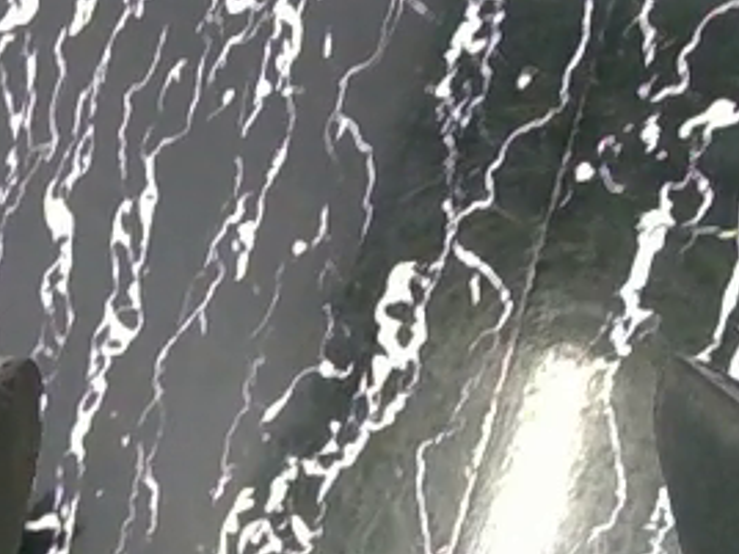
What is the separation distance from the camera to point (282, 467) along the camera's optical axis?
0.483m

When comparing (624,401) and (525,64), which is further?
(525,64)

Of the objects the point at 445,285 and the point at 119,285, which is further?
the point at 119,285

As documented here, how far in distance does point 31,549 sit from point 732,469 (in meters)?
0.494

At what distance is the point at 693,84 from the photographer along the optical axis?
0.413 metres

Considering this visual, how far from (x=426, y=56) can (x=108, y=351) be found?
21.8cm

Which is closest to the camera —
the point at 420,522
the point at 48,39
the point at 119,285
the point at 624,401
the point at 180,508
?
the point at 624,401

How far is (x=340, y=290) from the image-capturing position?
1.577 feet

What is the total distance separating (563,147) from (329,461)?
0.548ft

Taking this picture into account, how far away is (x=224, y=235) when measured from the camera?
0.518 metres

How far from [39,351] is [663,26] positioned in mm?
353

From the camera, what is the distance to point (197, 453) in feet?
1.666

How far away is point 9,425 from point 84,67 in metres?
0.480

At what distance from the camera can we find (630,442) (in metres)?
0.407

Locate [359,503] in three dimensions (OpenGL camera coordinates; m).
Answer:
(-0.004, -0.096, -0.461)

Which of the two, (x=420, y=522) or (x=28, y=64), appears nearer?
(x=420, y=522)

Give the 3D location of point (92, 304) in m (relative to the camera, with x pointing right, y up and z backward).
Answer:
(-0.143, -0.014, -0.555)

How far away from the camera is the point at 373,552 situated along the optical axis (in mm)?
455

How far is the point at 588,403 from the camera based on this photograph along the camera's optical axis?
417mm

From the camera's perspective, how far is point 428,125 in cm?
47.0

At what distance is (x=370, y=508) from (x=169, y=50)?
0.840ft

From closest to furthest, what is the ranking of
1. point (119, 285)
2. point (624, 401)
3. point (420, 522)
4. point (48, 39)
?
1. point (624, 401)
2. point (420, 522)
3. point (119, 285)
4. point (48, 39)

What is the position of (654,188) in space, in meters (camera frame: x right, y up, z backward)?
(0.110, 0.034, -0.416)
